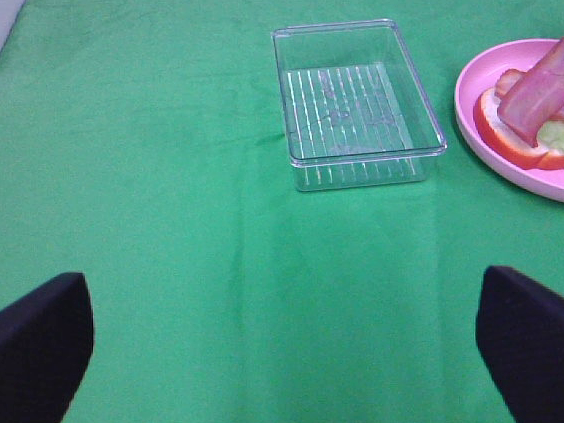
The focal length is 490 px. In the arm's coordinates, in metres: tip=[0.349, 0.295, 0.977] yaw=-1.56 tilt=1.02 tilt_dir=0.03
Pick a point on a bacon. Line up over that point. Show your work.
Bacon: pixel (556, 80)
Where the gripper would land: below the picture
Gap right in the picture ≈ 0.224 m
Gap up in the picture ≈ 0.267 m
Picture right, in the arm's axes = (cos(yaw), sin(yaw)) = (cos(-1.56), sin(-1.56)) = (0.011, -1.000)
Picture up, in the arm's axes = (-sin(yaw), cos(yaw)) = (1.000, 0.011)
Move = gap right × picture right + gap up × picture up = 0.224 × (0.011, -1.000) + 0.267 × (1.000, 0.011) = (0.269, -0.221) m
Target = tip + move = (0.349, 0.295) + (0.269, -0.221) = (0.618, 0.074) m
Length of the move = √(0.269² + (-0.221)²) = 0.348 m
Lined up already (within 0.02 m)? 0.348 ≥ 0.02, so no
